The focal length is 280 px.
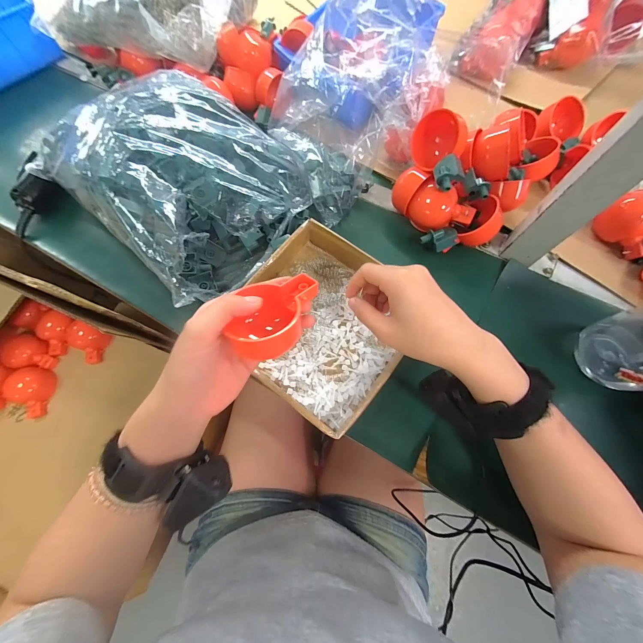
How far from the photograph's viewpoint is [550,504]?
0.232 m

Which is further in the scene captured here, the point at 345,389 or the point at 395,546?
the point at 395,546

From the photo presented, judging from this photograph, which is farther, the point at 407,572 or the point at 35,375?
the point at 35,375

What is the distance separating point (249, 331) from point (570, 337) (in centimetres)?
37.2

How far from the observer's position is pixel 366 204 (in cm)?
41.4

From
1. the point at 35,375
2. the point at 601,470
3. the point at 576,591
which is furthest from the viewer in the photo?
the point at 35,375

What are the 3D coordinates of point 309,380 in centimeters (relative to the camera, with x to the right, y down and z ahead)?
(-1.4, 6.7, 31.5)

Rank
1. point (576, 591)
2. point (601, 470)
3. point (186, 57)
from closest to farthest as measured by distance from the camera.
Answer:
point (576, 591) < point (601, 470) < point (186, 57)

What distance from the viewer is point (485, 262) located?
1.251 ft

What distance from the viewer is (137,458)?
0.670 feet

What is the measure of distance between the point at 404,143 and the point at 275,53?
27.4 cm

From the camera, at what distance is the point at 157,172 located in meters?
0.322

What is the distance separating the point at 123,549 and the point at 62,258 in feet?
1.247

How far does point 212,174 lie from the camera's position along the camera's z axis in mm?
353

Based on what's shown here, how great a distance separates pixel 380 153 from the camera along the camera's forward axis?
42.8cm

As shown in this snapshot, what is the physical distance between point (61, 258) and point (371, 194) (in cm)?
45.8

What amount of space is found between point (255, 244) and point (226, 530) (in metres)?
0.410

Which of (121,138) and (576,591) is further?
(121,138)

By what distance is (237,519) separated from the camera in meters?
0.406

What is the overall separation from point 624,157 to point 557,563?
0.343m

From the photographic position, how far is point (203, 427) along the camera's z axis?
23.1 centimetres

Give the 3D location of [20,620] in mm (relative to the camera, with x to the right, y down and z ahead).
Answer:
(-205, 204, 189)

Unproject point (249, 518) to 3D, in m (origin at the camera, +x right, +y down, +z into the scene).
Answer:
(-0.106, 0.290, 0.407)
